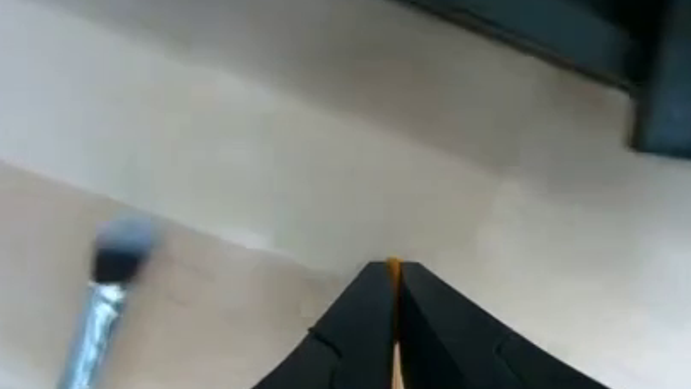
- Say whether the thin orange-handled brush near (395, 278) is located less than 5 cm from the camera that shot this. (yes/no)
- No
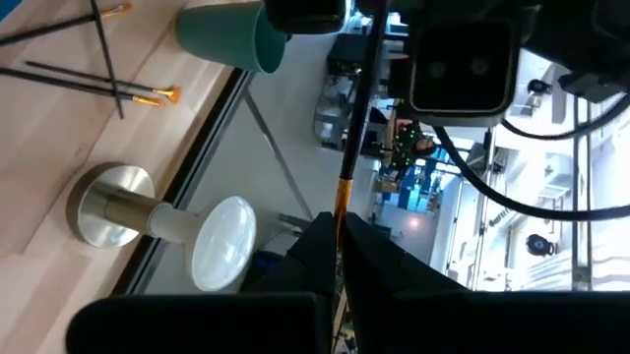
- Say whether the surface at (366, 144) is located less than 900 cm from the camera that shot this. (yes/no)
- Yes
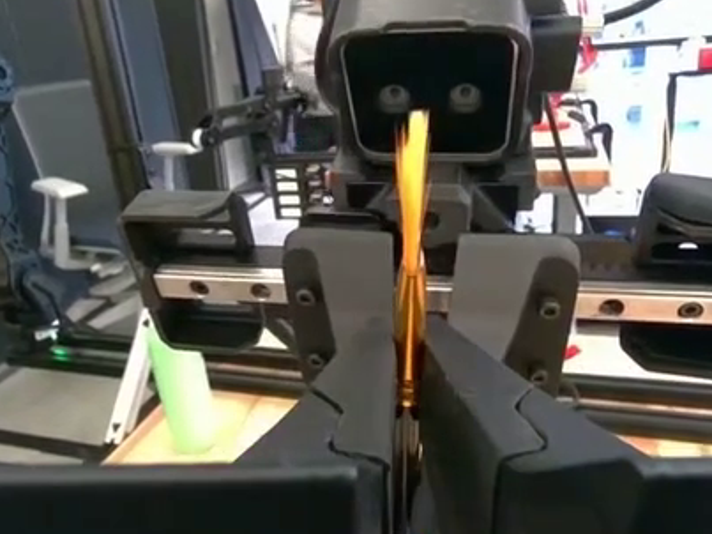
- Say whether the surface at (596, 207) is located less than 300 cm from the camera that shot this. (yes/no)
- Yes
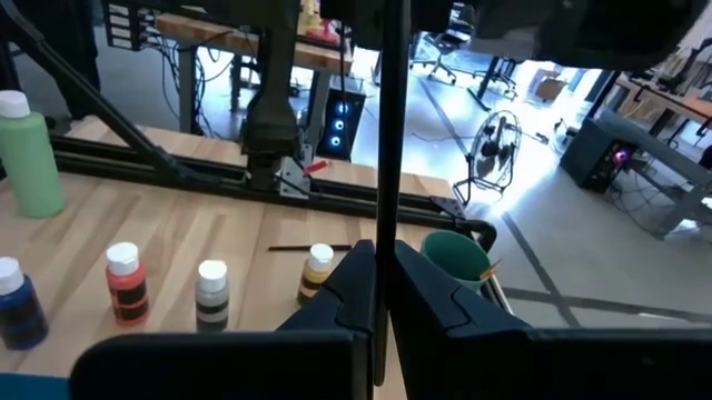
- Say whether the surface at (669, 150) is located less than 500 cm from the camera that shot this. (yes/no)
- Yes
